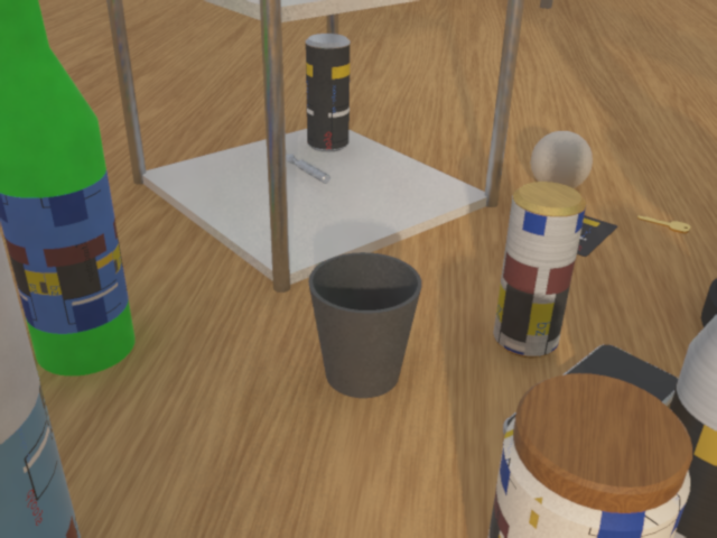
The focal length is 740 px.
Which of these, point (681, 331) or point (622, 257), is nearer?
point (681, 331)

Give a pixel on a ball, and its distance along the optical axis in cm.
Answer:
[561,159], 82.0 cm

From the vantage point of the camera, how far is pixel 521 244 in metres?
0.546

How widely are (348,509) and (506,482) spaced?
0.499ft

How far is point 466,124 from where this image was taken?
41.27 inches

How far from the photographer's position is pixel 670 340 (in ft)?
2.030

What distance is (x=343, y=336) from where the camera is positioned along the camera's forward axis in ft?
1.681

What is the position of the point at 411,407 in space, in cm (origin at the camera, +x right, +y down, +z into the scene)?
(3.9, 10.1, 54.1)

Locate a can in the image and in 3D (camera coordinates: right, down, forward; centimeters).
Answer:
(327, 92), at (-3.7, -21.0, 87.9)

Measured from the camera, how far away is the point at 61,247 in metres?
0.507

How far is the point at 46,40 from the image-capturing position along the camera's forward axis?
471 millimetres

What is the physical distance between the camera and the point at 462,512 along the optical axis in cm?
46.0

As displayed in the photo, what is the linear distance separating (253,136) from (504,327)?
53.1 centimetres

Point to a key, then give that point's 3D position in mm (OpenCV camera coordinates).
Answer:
(671,225), at (334, -46, 790)

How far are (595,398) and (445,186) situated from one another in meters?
0.521

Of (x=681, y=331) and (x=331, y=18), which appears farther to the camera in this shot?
(x=331, y=18)

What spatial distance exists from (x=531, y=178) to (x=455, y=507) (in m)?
0.524

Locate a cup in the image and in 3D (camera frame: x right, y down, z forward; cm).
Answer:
[364, 335], at (0.4, 4.6, 50.7)

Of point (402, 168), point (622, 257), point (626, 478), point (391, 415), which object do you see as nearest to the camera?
point (626, 478)

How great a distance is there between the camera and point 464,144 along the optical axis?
0.986 meters

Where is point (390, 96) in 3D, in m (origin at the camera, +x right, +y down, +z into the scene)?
(0.050, -0.267, 1.148)
